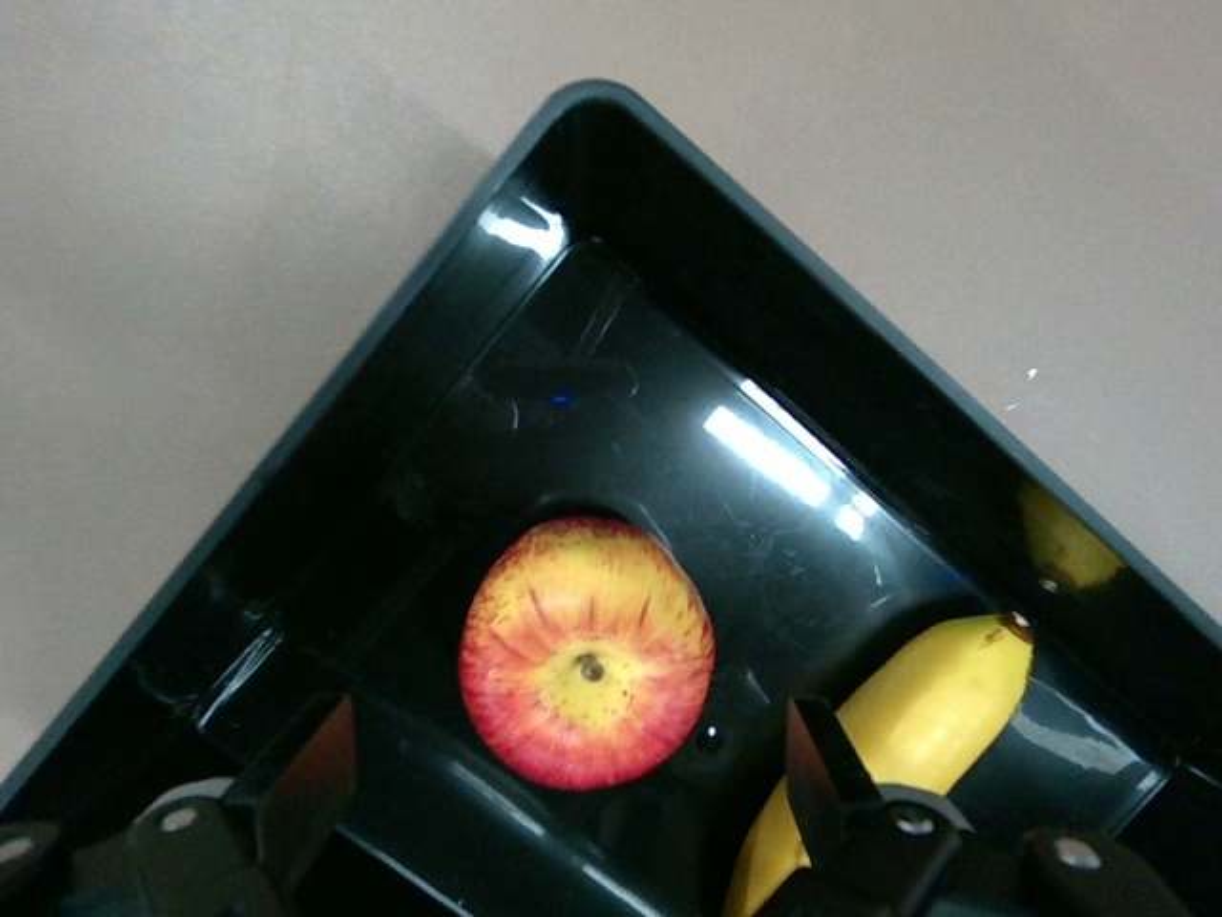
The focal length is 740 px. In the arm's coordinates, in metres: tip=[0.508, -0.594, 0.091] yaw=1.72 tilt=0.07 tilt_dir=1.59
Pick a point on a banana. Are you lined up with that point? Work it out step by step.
Banana: pixel (927, 715)
Spot straight below the gripper: (570, 693)
Offset right in the image ≈ 0.112 m
Offset up in the image ≈ -0.026 m
Image right, in the arm's axes = (cos(yaw), sin(yaw)) = (cos(1.72), sin(1.72)) = (-0.149, 0.989)
Image up, in the arm's axes = (-sin(yaw), cos(yaw)) = (-0.989, -0.149)
Move = offset right × image right + offset up × image up = 0.112 × (-0.149, 0.989) + (-0.026) × (-0.989, -0.149) = (0.009, 0.115) m
Goal = tip + move = (0.508, -0.594) + (0.009, 0.115) = (0.517, -0.479) m
Length of the move = √(0.009² + 0.115²) = 0.115 m
Lined up (within 0.02 m)? 0.115 ≥ 0.02, so no
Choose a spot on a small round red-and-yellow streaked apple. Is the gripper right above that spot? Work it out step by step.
Small round red-and-yellow streaked apple: pixel (587, 635)
Spot straight below the gripper: (570, 693)
Offset right in the image ≈ 0.004 m
Offset up in the image ≈ 0.016 m
Image right, in the arm's axes = (cos(yaw), sin(yaw)) = (cos(1.72), sin(1.72)) = (-0.149, 0.989)
Image up, in the arm's axes = (-sin(yaw), cos(yaw)) = (-0.989, -0.149)
Move = offset right × image right + offset up × image up = 0.004 × (-0.149, 0.989) + 0.016 × (-0.989, -0.149) = (-0.016, 0.002) m
Goal = tip + move = (0.508, -0.594) + (-0.016, 0.002) = (0.492, -0.592) m
Length of the move = √((-0.016)² + 0.002²) = 0.016 m
Lined up (within 0.02 m)? 0.016 < 0.02, so yes
